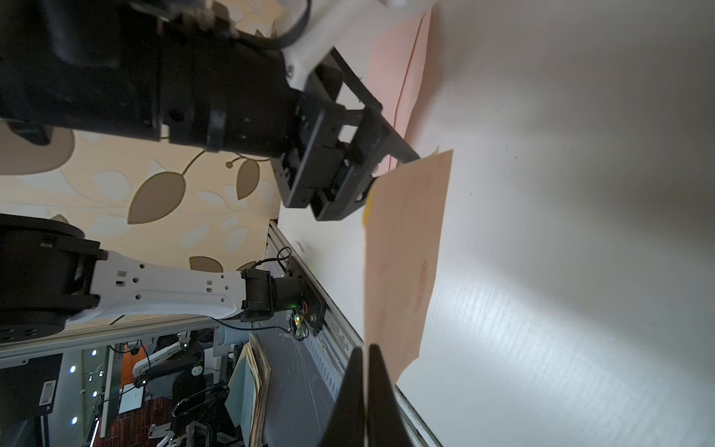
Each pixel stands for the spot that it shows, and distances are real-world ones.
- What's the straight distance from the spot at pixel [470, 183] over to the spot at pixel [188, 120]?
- About 0.220 meters.
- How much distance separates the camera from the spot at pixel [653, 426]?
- About 0.142 meters.
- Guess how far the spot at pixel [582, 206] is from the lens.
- About 0.170 meters.
